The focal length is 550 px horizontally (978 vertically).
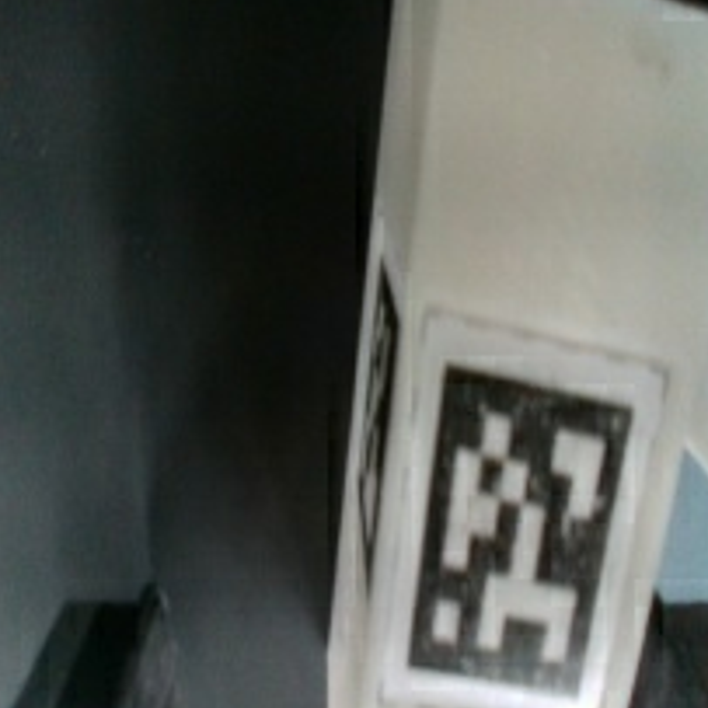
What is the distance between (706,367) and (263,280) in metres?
0.06

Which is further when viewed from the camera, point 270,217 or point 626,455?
point 270,217

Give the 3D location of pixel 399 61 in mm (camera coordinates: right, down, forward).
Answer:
(6, -20, 68)

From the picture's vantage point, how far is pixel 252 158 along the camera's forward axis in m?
0.08

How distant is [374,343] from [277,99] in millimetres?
23

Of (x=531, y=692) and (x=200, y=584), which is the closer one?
(x=531, y=692)

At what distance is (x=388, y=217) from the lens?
0.07 m

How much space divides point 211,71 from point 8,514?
0.05m

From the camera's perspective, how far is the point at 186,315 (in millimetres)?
81

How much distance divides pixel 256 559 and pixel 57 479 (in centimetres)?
3.1

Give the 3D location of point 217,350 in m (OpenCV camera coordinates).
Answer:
(-0.020, 0.000, 0.082)

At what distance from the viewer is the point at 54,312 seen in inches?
3.13

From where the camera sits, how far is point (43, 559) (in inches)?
3.41

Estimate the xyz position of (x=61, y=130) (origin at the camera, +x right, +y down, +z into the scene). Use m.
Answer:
(-0.040, -0.017, 0.075)

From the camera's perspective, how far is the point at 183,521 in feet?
0.28

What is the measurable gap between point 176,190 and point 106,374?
0.02 m

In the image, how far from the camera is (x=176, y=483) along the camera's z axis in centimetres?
8.5

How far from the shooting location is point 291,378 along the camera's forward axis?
0.08 m

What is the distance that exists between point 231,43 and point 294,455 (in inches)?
1.38

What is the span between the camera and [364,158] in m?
0.08

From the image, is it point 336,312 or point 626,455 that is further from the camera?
point 336,312
